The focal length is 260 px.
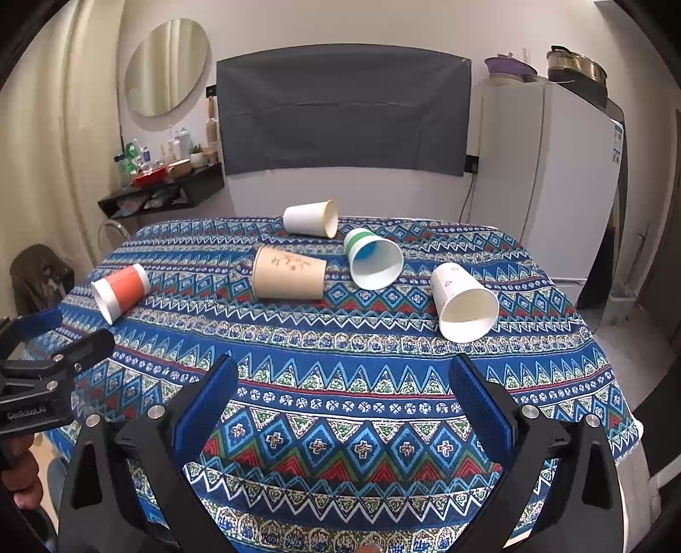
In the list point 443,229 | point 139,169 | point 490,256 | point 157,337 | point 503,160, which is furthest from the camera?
point 139,169

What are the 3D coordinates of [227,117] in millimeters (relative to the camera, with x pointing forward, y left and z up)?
(976, 531, 785)

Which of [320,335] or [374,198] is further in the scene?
[374,198]

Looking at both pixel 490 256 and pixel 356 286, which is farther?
pixel 490 256

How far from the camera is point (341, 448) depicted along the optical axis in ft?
0.613

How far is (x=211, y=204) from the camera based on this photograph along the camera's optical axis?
1.236 m

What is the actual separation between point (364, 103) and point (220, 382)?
46.47 inches

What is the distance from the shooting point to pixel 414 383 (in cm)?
24.1

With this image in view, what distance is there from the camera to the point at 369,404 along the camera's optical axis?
0.222 metres

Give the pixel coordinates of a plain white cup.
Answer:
(311, 218)

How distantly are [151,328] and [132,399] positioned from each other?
118 millimetres

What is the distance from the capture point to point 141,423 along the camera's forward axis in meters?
0.053

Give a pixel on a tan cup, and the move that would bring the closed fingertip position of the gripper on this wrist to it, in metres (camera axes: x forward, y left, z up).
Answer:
(290, 275), offset (0.183, 0.061, 0.046)

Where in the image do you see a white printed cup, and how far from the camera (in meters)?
[464, 302], 0.294 meters

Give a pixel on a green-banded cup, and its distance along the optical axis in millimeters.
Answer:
(375, 262), 409 millimeters

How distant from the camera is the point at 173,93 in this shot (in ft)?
2.840

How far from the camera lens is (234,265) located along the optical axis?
0.427m

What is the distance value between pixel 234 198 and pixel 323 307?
1.130m

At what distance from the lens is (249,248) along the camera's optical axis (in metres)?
0.474

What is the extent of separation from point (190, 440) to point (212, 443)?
0.536ft

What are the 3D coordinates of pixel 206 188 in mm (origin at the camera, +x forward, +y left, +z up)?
(1022, 605, 429)
